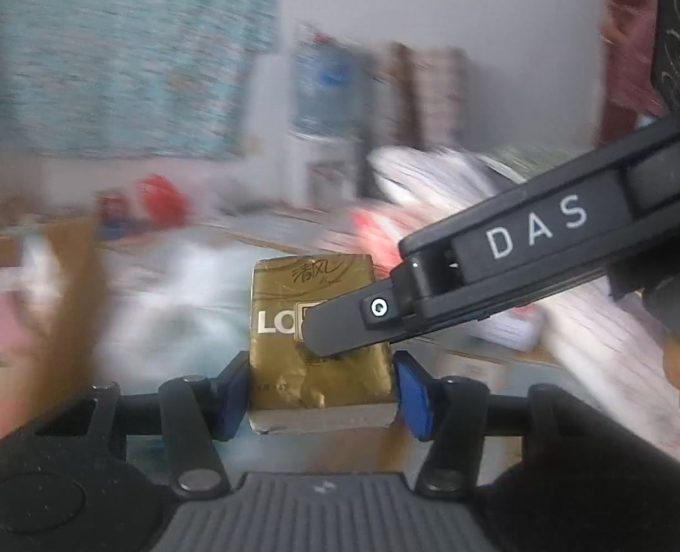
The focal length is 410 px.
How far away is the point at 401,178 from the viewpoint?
62.0 centimetres

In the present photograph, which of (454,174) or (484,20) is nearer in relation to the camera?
(454,174)

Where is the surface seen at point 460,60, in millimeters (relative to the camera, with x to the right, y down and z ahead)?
(572, -996, 1685)

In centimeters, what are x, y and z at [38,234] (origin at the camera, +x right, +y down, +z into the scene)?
(-31.6, -4.1, 35.0)

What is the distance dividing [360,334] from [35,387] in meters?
0.20

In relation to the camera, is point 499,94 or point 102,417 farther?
point 499,94

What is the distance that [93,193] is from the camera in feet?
5.34

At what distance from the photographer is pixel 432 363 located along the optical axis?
379 mm

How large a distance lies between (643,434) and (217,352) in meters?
0.35

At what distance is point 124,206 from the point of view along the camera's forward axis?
170.7 cm

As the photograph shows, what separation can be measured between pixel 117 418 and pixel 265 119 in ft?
6.08

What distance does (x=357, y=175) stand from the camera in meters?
1.79

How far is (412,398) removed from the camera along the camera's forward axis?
11.2 cm

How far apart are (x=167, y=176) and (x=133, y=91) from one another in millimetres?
427

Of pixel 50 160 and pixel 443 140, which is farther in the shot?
pixel 443 140

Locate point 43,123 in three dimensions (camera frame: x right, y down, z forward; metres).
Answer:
(-1.274, -0.650, 1.355)

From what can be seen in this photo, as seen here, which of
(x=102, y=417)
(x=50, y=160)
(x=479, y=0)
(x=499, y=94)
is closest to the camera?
(x=102, y=417)

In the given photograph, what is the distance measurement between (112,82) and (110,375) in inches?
66.28

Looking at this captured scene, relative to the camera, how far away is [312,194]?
5.720ft

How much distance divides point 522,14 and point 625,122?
3.583 ft

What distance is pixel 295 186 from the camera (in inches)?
71.89

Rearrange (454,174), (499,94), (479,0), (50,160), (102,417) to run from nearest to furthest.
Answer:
(102,417) → (454,174) → (50,160) → (479,0) → (499,94)

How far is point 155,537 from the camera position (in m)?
0.04
